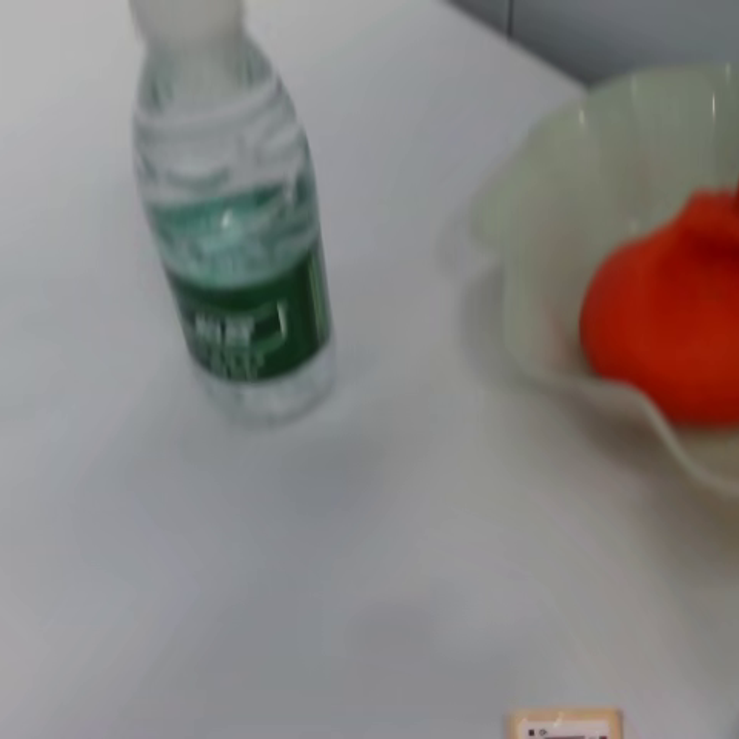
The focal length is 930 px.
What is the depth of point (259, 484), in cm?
36.5
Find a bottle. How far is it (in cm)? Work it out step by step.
Pixel: (234, 245)
Endpoints: (148, 221), (316, 193)
Apparent size = √((316 − 148)² + (221 − 193)²) = 170 px
Physical size ≈ 5.7 cm
Depth = focal length × physical size ÷ apparent size = 930 × 5.7 ÷ 170 = 31.2 cm
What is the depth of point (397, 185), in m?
0.466
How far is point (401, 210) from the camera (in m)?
0.455
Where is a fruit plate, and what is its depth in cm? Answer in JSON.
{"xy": [531, 233], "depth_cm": 38.3}
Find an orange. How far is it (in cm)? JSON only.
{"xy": [699, 325], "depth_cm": 33.5}
